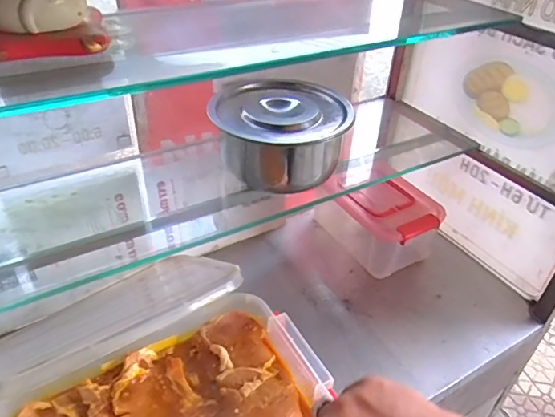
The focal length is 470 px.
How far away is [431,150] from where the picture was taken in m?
0.88

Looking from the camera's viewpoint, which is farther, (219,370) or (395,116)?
(395,116)

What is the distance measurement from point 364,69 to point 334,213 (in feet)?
1.46

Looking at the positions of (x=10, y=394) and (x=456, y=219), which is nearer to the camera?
(x=10, y=394)

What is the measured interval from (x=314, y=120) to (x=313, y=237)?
1.277ft

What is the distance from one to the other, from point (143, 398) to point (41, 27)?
0.47 metres

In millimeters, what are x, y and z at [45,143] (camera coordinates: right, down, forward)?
(-355, -100, 717)

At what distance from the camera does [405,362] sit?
0.82m

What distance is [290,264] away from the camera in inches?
38.88

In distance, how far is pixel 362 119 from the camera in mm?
1401

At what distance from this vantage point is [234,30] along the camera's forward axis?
2.558 feet

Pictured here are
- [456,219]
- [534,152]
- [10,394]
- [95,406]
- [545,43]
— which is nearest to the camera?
[10,394]

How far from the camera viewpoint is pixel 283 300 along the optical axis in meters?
0.93

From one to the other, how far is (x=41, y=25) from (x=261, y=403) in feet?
1.70

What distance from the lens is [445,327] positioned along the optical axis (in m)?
0.90

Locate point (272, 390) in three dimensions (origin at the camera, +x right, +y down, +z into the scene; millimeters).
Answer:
(-7, 245, 630)

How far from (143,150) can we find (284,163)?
1.663 feet

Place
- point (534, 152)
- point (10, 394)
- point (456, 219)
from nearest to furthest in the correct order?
point (10, 394), point (534, 152), point (456, 219)

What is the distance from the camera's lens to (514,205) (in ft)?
2.99

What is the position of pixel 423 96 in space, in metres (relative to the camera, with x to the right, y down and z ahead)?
(0.312, -0.240, 1.007)

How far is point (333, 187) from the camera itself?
982 mm

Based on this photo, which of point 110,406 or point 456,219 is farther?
point 456,219

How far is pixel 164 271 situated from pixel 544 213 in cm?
72.9
